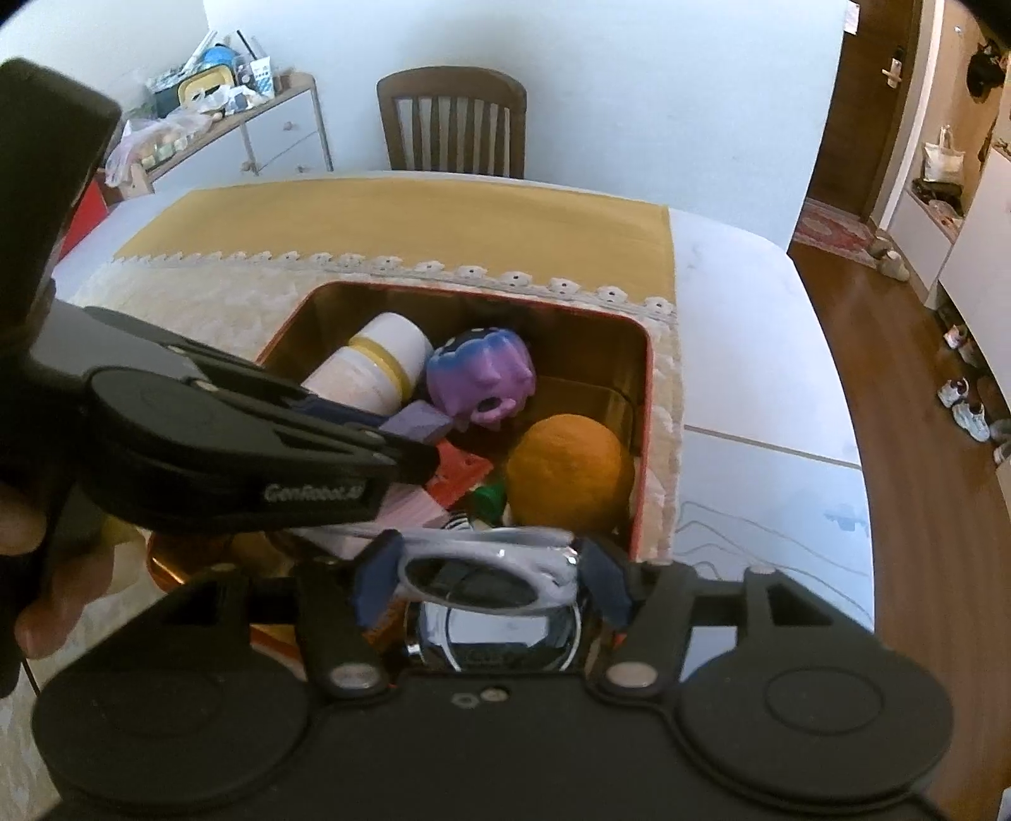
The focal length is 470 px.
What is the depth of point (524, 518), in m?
0.181
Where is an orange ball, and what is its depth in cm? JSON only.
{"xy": [570, 474], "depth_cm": 17.1}
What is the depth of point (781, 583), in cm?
7.6
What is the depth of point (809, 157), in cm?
77.9
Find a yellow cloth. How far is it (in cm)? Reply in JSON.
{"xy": [594, 240], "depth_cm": 36.2}
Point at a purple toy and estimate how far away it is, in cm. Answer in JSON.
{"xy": [479, 377], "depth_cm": 20.8}
